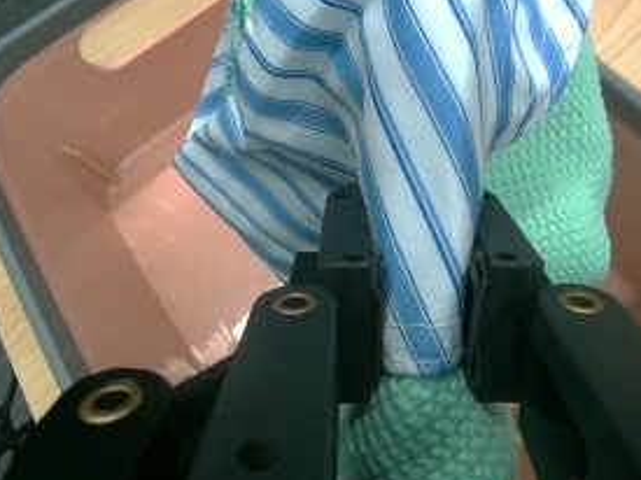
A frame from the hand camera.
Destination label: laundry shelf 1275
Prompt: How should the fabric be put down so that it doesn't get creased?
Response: Lower it slowly and spread it flat.

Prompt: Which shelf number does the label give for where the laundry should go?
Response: The laundry should go on shelf 1275.

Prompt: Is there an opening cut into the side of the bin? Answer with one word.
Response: Yes

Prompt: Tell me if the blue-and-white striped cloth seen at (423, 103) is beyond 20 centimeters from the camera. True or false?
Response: false

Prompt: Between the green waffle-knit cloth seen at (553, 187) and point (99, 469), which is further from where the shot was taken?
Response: the green waffle-knit cloth seen at (553, 187)

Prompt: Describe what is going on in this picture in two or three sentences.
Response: A black gripper is pinching a blue-and-white striped cloth above a pinkish-brown plastic bin. A green textured cloth is behind and below the striped one. The surface around the bin looks like light wood.

